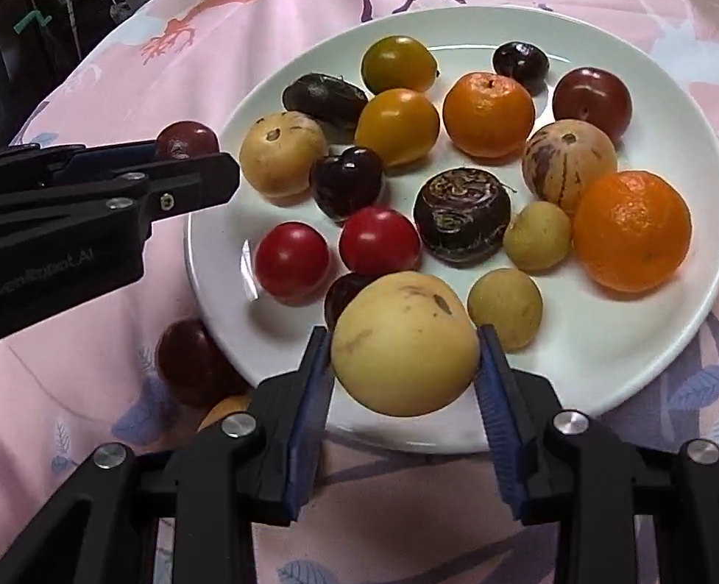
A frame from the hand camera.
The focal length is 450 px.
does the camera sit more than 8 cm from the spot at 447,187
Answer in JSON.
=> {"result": true}
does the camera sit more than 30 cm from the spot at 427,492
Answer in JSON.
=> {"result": false}
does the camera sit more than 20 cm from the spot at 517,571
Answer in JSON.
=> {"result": false}
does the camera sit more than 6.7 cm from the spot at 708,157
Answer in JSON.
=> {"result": true}
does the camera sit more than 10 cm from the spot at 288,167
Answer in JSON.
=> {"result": true}
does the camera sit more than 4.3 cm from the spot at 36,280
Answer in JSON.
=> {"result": true}
